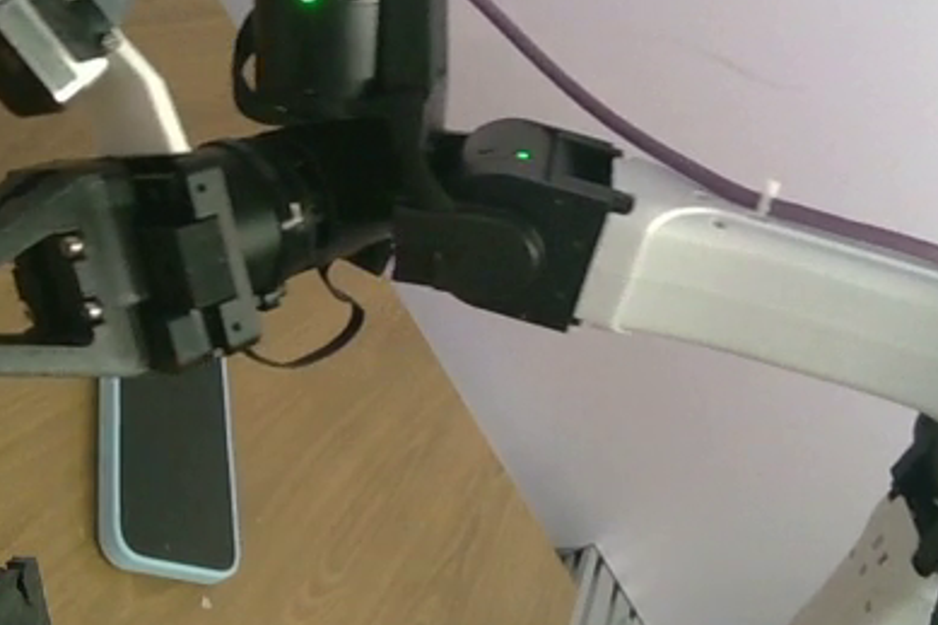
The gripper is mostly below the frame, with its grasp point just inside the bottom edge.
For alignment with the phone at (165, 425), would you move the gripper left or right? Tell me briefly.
The phone at (165, 425) lies to the gripper's left.
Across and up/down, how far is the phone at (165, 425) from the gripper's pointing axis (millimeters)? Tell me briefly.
The gripper should go 149 mm left and 187 mm down.
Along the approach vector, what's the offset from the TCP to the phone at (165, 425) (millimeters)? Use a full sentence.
The approach depth from the fingertips to the phone at (165, 425) is about 308 mm.
